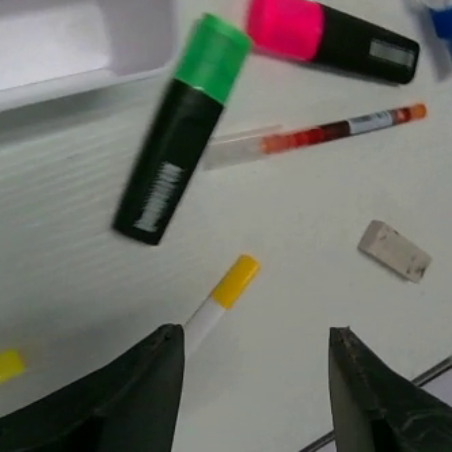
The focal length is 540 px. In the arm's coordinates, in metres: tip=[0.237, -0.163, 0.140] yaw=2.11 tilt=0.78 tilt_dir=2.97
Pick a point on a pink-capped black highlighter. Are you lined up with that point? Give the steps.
Pink-capped black highlighter: at (293, 27)
Where the gripper would land if lowered straight down: (119, 241)
Offset right in the image ≈ 0.084 m
Offset up in the image ≈ 0.095 m
Image right, in the arm's axes = (cos(yaw), sin(yaw)) = (cos(2.11), sin(2.11)) = (-0.513, 0.858)
Image up, in the arm's axes = (-sin(yaw), cos(yaw)) = (-0.858, -0.513)
Move = offset right × image right + offset up × image up = 0.084 × (-0.513, 0.858) + 0.095 × (-0.858, -0.513) = (-0.125, 0.023) m
Target = tip + move = (0.237, -0.163) + (-0.125, 0.023) = (0.112, -0.140) m
Length of the move = √((-0.125)² + 0.023²) = 0.127 m
Lined up (within 0.02 m)? 0.127 ≥ 0.02, so no
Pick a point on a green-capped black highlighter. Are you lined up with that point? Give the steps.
Green-capped black highlighter: at (219, 48)
Where the gripper would land if lowered straight down: (119, 241)
Offset right in the image ≈ 0.045 m
Offset up in the image ≈ 0.085 m
Image right, in the arm's axes = (cos(yaw), sin(yaw)) = (cos(2.11), sin(2.11)) = (-0.513, 0.858)
Image up, in the arm's axes = (-sin(yaw), cos(yaw)) = (-0.858, -0.513)
Move = offset right × image right + offset up × image up = 0.045 × (-0.513, 0.858) + 0.085 × (-0.858, -0.513) = (-0.096, -0.005) m
Target = tip + move = (0.237, -0.163) + (-0.096, -0.005) = (0.141, -0.168) m
Length of the move = √((-0.096)² + (-0.005)²) = 0.096 m
Lined up (within 0.02 m)? 0.096 ≥ 0.02, so no
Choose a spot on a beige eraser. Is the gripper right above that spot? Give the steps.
Beige eraser: at (382, 242)
Where the gripper would land if lowered straight down: (119, 241)
Offset right in the image ≈ 0.156 m
Offset up in the image ≈ -0.019 m
Image right, in the arm's axes = (cos(yaw), sin(yaw)) = (cos(2.11), sin(2.11)) = (-0.513, 0.858)
Image up, in the arm's axes = (-sin(yaw), cos(yaw)) = (-0.858, -0.513)
Move = offset right × image right + offset up × image up = 0.156 × (-0.513, 0.858) + (-0.019) × (-0.858, -0.513) = (-0.064, 0.144) m
Target = tip + move = (0.237, -0.163) + (-0.064, 0.144) = (0.173, -0.019) m
Length of the move = √((-0.064)² + 0.144²) = 0.158 m
Lined up (within 0.02 m)? 0.158 ≥ 0.02, so no
